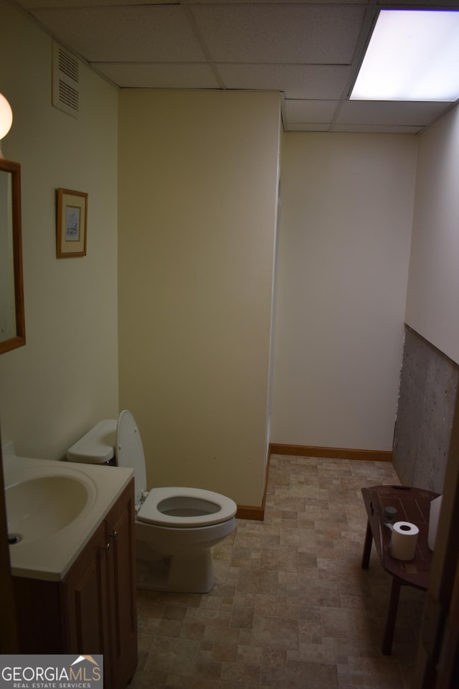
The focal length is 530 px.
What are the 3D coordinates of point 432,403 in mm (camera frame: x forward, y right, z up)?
(3176, 1230, -358)

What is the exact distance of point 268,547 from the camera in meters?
2.99

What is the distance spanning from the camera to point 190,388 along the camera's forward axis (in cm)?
318

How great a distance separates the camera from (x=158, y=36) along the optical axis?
2039 millimetres

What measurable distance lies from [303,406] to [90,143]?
2.49 m

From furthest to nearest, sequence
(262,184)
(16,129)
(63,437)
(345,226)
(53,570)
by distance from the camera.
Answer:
(345,226)
(262,184)
(63,437)
(16,129)
(53,570)

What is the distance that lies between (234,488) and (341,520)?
695 mm

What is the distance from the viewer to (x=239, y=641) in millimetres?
2322

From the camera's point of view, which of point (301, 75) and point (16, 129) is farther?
point (301, 75)

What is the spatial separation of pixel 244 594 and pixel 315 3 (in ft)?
8.34

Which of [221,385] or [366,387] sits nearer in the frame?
[221,385]

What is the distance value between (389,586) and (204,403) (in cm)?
140

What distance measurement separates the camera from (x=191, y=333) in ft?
10.2

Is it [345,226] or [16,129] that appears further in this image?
[345,226]

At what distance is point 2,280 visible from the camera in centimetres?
180

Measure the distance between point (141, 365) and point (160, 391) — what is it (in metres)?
0.19

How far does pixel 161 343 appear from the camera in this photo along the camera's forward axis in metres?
3.14

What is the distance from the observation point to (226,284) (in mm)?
3037

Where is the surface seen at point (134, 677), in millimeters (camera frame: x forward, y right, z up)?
(2123, -384, -1344)

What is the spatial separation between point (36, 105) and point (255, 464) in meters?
2.24

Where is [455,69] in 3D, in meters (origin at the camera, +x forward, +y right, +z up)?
(2.43, 1.05, 1.27)

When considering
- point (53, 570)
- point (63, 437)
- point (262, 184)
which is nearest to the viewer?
point (53, 570)

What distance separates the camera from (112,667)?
1.84 metres
